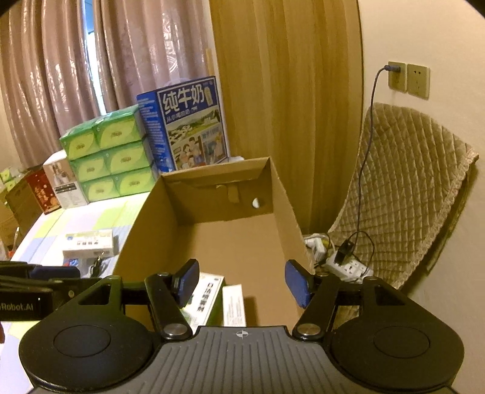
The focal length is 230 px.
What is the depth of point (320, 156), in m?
0.78
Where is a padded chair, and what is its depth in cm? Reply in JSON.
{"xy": [403, 194], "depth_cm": 48.7}
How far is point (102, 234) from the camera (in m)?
0.43
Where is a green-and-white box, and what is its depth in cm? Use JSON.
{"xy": [203, 298], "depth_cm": 29.8}
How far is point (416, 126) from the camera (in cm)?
40.1
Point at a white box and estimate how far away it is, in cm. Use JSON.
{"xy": [234, 303], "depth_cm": 28.4}
